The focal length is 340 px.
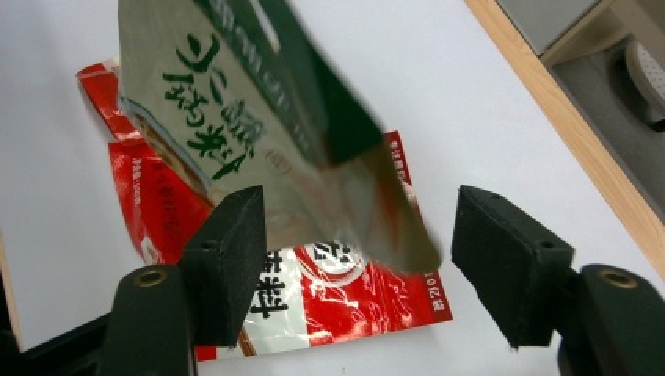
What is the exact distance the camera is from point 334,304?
0.24 m

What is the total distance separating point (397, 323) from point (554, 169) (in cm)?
25.1

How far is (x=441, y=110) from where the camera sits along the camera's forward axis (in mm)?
349

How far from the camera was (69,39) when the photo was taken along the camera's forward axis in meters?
0.28

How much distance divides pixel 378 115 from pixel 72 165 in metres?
0.25

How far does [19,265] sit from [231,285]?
22.0 centimetres

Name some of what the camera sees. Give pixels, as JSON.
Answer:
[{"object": "packet", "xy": [259, 118]}]

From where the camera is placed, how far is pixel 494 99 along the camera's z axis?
14.81 inches

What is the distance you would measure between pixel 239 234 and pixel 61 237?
0.21 metres

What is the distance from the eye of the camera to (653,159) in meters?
1.37

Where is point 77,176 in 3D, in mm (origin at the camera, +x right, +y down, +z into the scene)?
(-178, -8, 236)

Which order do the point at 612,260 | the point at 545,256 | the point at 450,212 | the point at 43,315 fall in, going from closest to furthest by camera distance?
the point at 545,256 → the point at 43,315 → the point at 450,212 → the point at 612,260

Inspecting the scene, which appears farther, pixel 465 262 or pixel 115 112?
pixel 115 112

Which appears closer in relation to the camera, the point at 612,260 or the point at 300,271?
the point at 300,271

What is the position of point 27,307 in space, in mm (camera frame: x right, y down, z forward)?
(-181, 72, 201)

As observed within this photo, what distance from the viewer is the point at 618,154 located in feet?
4.36

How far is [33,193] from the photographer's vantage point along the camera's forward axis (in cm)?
22.5

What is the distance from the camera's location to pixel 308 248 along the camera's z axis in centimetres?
25.1
